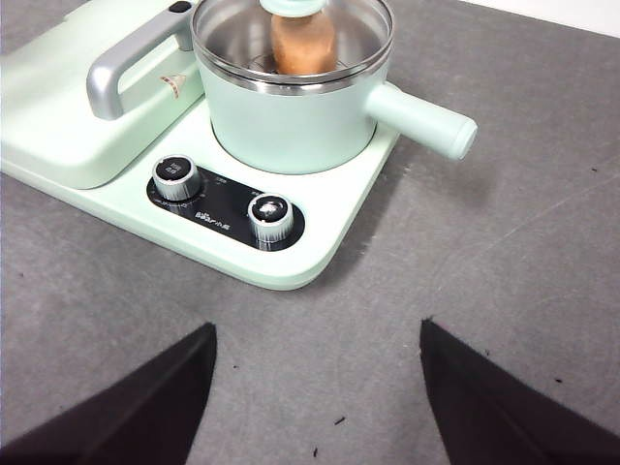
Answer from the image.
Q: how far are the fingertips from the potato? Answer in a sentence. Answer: The potato is 10.8 inches away.
